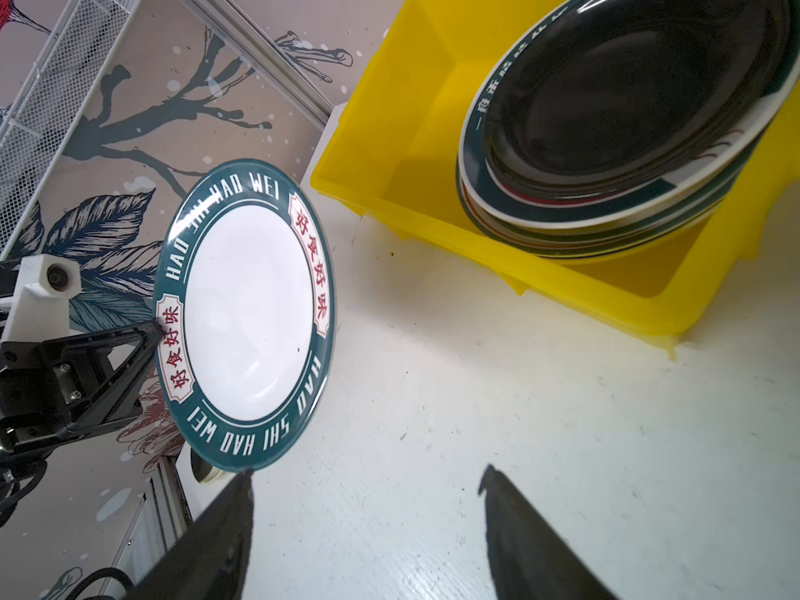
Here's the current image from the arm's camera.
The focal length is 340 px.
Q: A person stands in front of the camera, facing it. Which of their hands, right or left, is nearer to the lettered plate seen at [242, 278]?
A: right
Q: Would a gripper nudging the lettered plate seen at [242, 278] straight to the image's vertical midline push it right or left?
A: right
